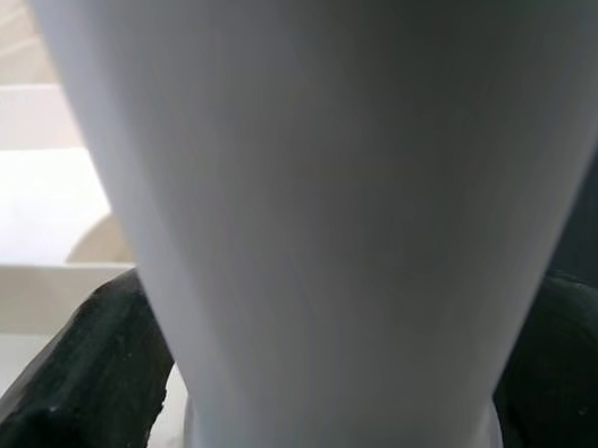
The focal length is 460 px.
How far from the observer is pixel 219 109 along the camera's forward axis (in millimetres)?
43

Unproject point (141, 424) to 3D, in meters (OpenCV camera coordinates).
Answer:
(-0.024, 0.031, 0.069)

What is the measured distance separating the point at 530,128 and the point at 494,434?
54mm

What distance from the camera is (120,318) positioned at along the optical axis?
6.5 centimetres

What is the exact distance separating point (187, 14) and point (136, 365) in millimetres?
50

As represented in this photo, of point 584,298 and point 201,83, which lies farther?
point 584,298

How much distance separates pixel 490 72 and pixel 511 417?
0.207 feet

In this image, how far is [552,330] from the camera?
0.226ft

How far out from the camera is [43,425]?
0.179ft

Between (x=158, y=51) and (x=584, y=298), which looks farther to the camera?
(x=584, y=298)

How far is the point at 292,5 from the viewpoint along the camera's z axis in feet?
0.13

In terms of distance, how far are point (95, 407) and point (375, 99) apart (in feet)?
0.17

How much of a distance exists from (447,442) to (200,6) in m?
0.06

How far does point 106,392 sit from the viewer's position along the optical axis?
0.06 meters

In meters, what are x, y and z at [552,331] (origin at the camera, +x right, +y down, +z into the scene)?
(0.038, 0.016, 0.069)

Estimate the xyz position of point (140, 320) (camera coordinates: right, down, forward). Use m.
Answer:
(-0.024, 0.015, 0.068)

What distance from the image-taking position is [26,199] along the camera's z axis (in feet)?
0.77

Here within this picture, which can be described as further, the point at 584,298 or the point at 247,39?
the point at 584,298

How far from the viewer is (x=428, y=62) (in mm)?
41

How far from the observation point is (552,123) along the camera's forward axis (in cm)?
5.0

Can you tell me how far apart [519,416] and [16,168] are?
0.27 meters
